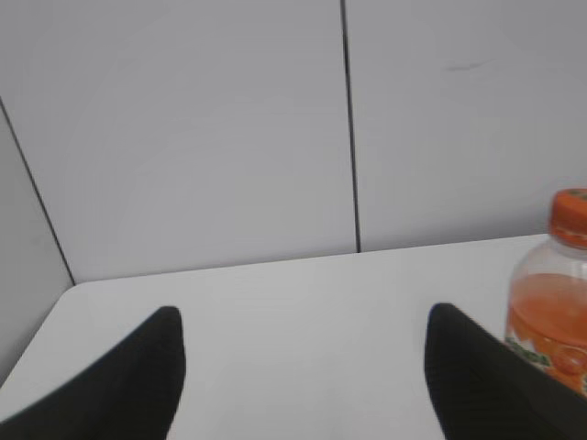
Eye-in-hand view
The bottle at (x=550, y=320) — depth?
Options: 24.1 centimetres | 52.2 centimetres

24.1 centimetres

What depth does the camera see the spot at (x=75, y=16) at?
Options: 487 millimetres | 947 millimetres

487 millimetres

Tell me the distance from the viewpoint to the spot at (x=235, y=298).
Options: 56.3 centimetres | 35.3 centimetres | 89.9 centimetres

56.3 centimetres

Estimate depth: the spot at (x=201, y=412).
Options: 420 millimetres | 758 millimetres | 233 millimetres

420 millimetres

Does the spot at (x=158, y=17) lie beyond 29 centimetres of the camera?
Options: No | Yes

Yes

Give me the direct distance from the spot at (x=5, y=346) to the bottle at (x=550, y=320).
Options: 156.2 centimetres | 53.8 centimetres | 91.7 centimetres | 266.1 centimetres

53.8 centimetres

